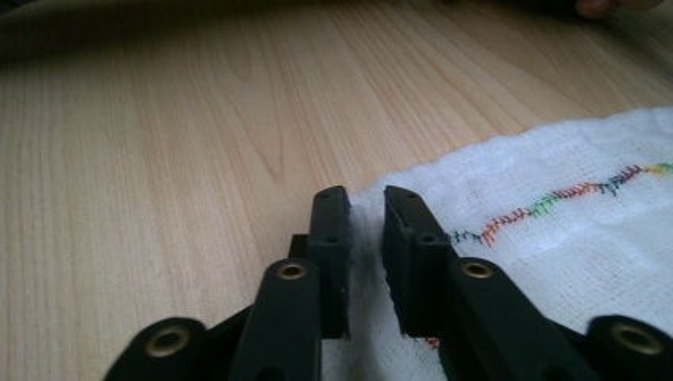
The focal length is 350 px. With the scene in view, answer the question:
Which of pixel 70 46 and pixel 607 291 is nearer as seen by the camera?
pixel 607 291

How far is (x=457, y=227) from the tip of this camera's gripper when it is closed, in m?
0.03

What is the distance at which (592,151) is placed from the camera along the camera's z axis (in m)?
0.14

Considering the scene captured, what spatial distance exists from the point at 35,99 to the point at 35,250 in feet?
0.20

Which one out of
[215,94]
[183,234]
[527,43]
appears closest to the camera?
[183,234]

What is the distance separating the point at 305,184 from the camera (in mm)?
121

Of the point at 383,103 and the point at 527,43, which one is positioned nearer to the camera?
the point at 383,103

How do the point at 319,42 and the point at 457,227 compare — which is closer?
the point at 457,227

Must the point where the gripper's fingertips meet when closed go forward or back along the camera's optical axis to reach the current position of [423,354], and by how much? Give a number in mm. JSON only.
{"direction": "back", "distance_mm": 31}

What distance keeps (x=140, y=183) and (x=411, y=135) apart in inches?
3.92

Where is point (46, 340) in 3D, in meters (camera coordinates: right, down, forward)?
(-0.079, 0.041, 0.094)

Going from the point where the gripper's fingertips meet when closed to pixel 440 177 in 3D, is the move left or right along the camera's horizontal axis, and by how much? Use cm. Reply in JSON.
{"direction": "right", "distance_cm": 2.9}

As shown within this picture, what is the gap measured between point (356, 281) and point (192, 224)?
5.8 centimetres

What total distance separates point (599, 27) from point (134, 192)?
0.23 m

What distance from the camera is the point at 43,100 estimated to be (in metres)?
0.13

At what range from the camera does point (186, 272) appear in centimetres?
10.5

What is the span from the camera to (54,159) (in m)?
0.12

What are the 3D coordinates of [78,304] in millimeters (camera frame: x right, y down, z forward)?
(-74, 33, 99)

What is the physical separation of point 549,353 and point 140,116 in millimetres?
142

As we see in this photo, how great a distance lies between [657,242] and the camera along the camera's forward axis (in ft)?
0.39

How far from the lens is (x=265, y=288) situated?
0.06 meters

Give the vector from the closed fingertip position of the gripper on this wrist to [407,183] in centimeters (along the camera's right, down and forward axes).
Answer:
(1.7, -0.9, 1.1)

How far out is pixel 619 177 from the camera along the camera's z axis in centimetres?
13.2

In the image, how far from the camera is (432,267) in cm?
7.2

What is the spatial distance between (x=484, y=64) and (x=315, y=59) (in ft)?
0.25

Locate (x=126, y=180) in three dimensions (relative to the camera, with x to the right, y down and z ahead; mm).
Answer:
(-72, -3, 118)

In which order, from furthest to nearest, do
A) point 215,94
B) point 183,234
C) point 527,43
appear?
point 527,43
point 215,94
point 183,234
